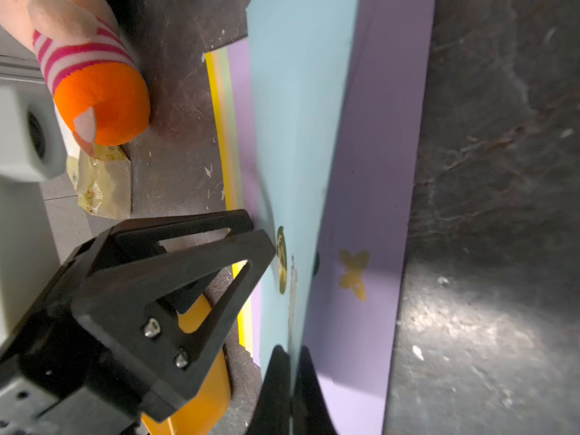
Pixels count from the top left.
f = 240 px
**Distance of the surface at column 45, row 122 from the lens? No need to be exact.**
10 centimetres

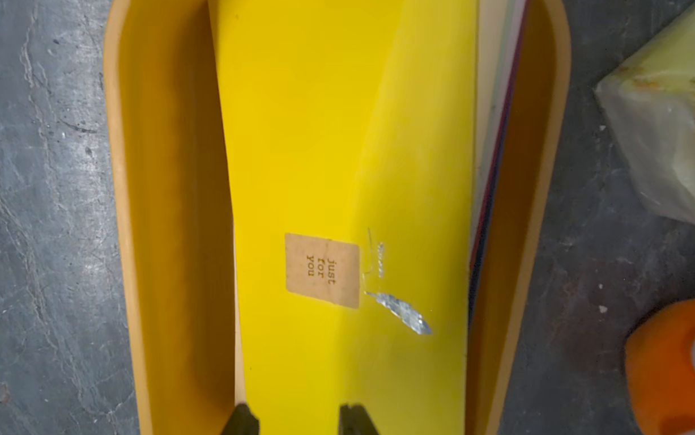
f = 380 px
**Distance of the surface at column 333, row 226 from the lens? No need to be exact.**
16 centimetres

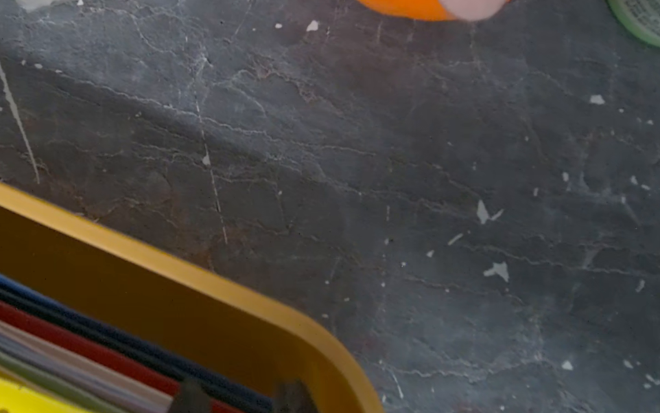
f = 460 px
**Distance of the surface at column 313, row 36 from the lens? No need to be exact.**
21 centimetres

